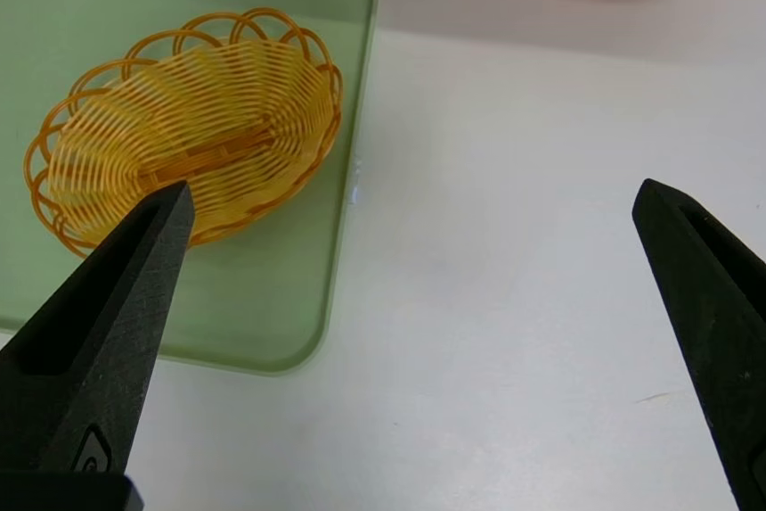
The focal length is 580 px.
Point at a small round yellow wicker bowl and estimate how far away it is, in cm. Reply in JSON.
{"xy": [212, 111], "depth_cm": 35.1}
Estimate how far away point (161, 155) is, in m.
0.350
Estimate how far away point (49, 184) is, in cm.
32.3
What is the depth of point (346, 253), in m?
0.358
